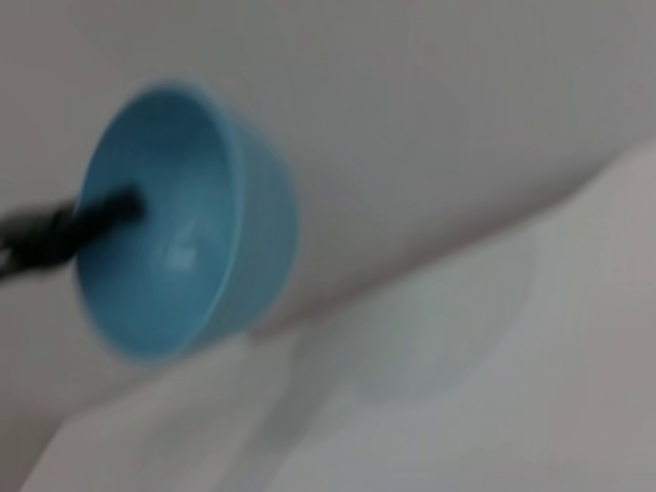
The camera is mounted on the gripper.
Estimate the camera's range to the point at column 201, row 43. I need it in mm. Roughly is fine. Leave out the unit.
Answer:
419
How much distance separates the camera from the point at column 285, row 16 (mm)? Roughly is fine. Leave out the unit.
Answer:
383
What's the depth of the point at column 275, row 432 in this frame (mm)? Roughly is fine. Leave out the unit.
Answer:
469
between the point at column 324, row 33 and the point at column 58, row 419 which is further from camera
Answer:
point at column 58, row 419
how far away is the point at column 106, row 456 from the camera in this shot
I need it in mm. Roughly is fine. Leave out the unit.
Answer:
644
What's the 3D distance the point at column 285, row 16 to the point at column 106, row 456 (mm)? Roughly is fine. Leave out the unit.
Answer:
487
